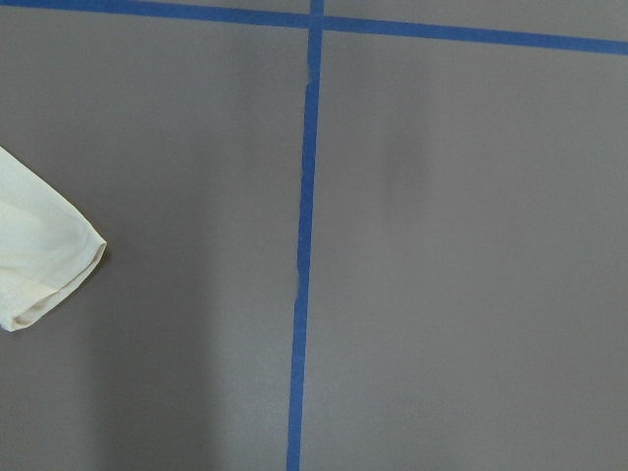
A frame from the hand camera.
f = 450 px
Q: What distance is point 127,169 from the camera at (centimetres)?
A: approx. 32.5 cm
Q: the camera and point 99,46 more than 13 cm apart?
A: yes
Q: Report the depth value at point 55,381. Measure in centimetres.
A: approx. 32.9 cm
